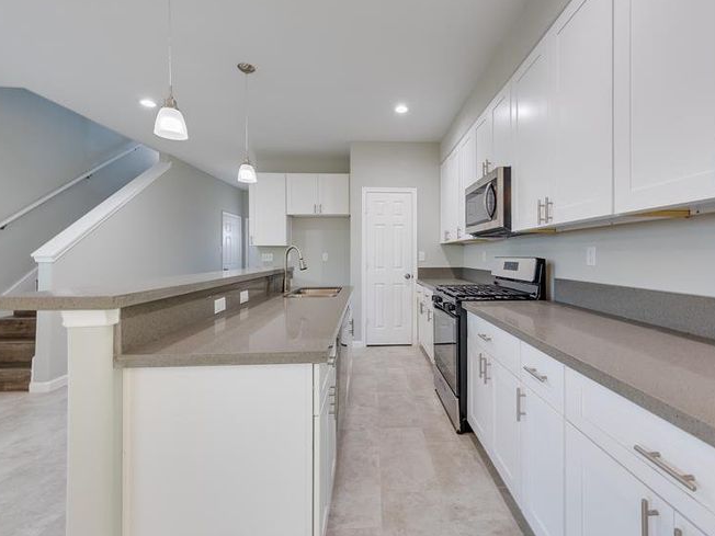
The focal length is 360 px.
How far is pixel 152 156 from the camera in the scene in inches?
271

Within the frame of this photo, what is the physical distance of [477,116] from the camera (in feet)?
9.92

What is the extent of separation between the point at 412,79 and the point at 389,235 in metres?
2.10

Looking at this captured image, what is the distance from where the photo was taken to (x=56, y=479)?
2.14m

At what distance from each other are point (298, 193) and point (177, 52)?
251 centimetres

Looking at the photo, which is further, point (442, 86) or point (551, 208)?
point (442, 86)

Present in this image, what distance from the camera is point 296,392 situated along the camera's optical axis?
1280 millimetres

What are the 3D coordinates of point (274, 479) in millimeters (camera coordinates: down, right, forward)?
(729, -282, 1290)

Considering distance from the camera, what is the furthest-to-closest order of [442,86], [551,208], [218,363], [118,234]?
[118,234] → [442,86] → [551,208] → [218,363]

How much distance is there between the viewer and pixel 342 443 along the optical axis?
2402 mm

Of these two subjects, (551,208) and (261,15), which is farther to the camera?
(261,15)

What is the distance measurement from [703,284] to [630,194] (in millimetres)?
422

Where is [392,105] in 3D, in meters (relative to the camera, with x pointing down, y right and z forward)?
(-1.68, 0.37, 3.57)

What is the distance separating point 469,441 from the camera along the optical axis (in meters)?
2.37

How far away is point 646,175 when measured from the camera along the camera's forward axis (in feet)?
3.75

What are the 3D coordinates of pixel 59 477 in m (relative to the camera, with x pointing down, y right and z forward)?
(1.17, -1.67, 2.16)

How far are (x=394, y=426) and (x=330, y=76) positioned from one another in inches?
113

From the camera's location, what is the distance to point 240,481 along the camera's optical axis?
50.8 inches

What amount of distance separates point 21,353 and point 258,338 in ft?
12.1

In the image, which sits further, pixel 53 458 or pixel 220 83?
pixel 220 83

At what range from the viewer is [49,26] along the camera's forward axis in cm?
248

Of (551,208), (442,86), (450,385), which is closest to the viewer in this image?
(551,208)

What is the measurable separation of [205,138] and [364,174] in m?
2.19
